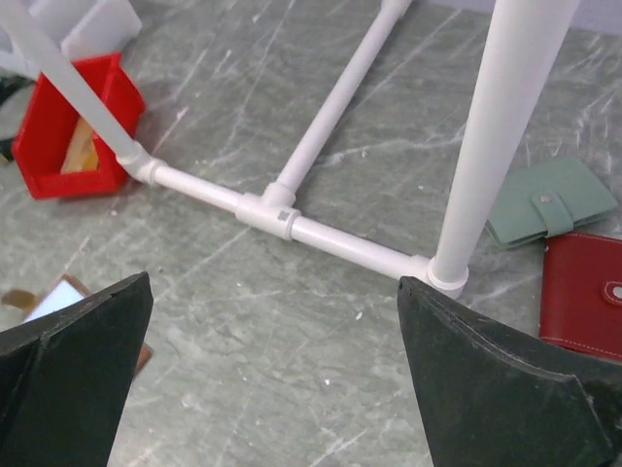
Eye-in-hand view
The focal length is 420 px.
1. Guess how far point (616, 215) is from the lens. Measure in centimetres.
about 40.9 centimetres
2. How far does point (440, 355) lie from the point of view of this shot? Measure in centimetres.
about 10.9 centimetres
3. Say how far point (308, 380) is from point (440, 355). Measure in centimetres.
about 30.3 centimetres
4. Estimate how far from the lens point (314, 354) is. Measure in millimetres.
about 400 millimetres
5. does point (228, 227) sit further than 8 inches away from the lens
yes
